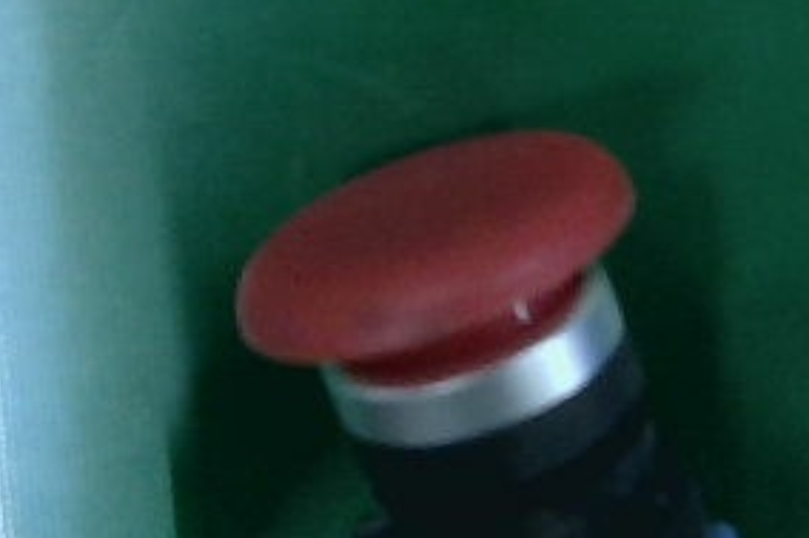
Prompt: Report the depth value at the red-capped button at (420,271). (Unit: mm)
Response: About 126 mm.

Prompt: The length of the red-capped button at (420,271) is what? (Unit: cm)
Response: 4.2 cm, roughly.

